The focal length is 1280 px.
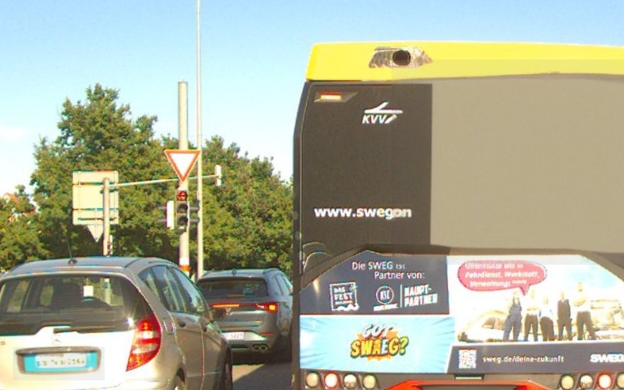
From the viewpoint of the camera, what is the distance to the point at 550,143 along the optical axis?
29.4ft

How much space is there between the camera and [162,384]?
10573 mm

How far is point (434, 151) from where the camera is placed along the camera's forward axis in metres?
9.00

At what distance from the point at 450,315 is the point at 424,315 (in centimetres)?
19

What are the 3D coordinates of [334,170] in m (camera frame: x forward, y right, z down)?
(9.11, 0.16, -0.16)

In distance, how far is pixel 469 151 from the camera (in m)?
9.04

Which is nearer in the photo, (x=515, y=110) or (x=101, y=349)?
(x=515, y=110)

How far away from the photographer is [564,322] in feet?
29.2

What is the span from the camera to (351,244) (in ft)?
29.9

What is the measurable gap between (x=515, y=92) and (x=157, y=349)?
3.75 metres

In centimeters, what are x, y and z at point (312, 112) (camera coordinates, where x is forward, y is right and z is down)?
(920, 0, -55)

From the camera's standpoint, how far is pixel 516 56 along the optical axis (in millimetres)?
9049

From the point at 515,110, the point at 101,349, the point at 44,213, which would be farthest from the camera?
the point at 44,213

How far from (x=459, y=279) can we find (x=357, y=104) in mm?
1382

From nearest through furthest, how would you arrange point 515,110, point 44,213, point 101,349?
1. point 515,110
2. point 101,349
3. point 44,213

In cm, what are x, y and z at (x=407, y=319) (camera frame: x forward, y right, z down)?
(899, 67, 83)

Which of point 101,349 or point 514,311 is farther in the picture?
point 101,349

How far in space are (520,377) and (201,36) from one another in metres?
25.6

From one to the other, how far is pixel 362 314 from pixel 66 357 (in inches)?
113

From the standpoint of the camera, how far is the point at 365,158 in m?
9.11

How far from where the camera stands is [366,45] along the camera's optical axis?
30.4ft

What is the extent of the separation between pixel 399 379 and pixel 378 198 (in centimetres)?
122

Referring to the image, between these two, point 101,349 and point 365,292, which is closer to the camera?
point 365,292
